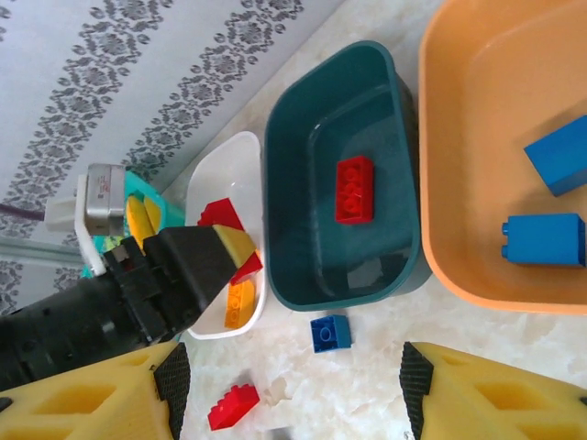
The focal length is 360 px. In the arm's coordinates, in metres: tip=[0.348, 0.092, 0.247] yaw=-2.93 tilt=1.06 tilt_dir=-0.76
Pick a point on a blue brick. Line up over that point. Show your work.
Blue brick: pixel (545, 238)
Going straight down, the gripper lands at: (533, 355)
Error right in the image: about 0.029 m
Error up in the image: about 0.069 m
Image right, in the arm's axes = (cos(yaw), sin(yaw)) = (cos(-2.93), sin(-2.93)) = (-0.978, -0.210)
Image up, in the arm's axes = (-sin(yaw), cos(yaw)) = (0.210, -0.978)
Move = error right * image right + error up * image up = 0.029 * (-0.978, -0.210) + 0.069 * (0.210, -0.978) = (-0.014, -0.074) m
Goal = tip + move = (0.348, 0.092) + (-0.014, -0.074) = (0.334, 0.018) m
Length of the move = sqrt((-0.014)^2 + (-0.074)^2) = 0.075 m
Lined up before the move (within 0.02 m)? 0.075 >= 0.02, so no
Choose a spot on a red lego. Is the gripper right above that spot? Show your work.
Red lego: pixel (239, 401)
Going straight down, the gripper lands at: (533, 355)
Error right in the image: about -0.293 m
Error up in the image: about -0.046 m
Image right, in the arm's axes = (cos(yaw), sin(yaw)) = (cos(-2.93), sin(-2.93)) = (-0.978, -0.210)
Image up, in the arm's axes = (-sin(yaw), cos(yaw)) = (0.210, -0.978)
Move = error right * image right + error up * image up = -0.293 * (-0.978, -0.210) + (-0.046) * (0.210, -0.978) = (0.277, 0.107) m
Goal = tip + move = (0.348, 0.092) + (0.277, 0.107) = (0.625, 0.199) m
Length of the move = sqrt(0.277^2 + 0.107^2) = 0.297 m
Lined up (within 0.02 m)? 0.297 >= 0.02, so no
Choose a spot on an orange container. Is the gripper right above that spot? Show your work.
Orange container: pixel (504, 61)
Going straight down, the gripper lands at: (533, 355)
Error right in the image: about 0.030 m (as if seen from straight overhead; perspective puts the point's pixel left of the landing spot)
Error up in the image: about 0.230 m
Image right, in the arm's axes = (cos(yaw), sin(yaw)) = (cos(-2.93), sin(-2.93)) = (-0.978, -0.210)
Image up, in the arm's axes = (-sin(yaw), cos(yaw)) = (0.210, -0.978)
Move = error right * image right + error up * image up = 0.030 * (-0.978, -0.210) + 0.230 * (0.210, -0.978) = (0.019, -0.231) m
Goal = tip + move = (0.348, 0.092) + (0.019, -0.231) = (0.367, -0.139) m
Length of the move = sqrt(0.019^2 + (-0.231)^2) = 0.232 m
Lined up (within 0.02 m)? 0.232 >= 0.02, so no
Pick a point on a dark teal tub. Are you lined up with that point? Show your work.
Dark teal tub: pixel (349, 109)
Going straight down, the gripper lands at: (533, 355)
Error right in the image: about -0.126 m
Error up in the image: about 0.266 m
Image right, in the arm's axes = (cos(yaw), sin(yaw)) = (cos(-2.93), sin(-2.93)) = (-0.978, -0.210)
Image up, in the arm's axes = (-sin(yaw), cos(yaw)) = (0.210, -0.978)
Move = error right * image right + error up * image up = -0.126 * (-0.978, -0.210) + 0.266 * (0.210, -0.978) = (0.179, -0.234) m
Goal = tip + move = (0.348, 0.092) + (0.179, -0.234) = (0.527, -0.142) m
Length of the move = sqrt(0.179^2 + (-0.234)^2) = 0.295 m
Lined up (within 0.02 m)? 0.295 >= 0.02, so no
